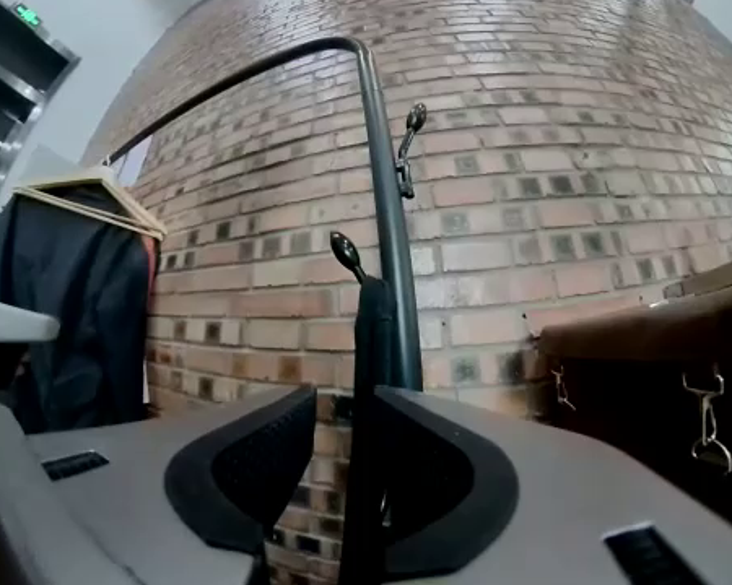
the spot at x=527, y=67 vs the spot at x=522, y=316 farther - The spot at x=527, y=67.
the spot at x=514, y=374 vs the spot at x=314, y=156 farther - The spot at x=314, y=156.
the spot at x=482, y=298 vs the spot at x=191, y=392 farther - The spot at x=191, y=392.
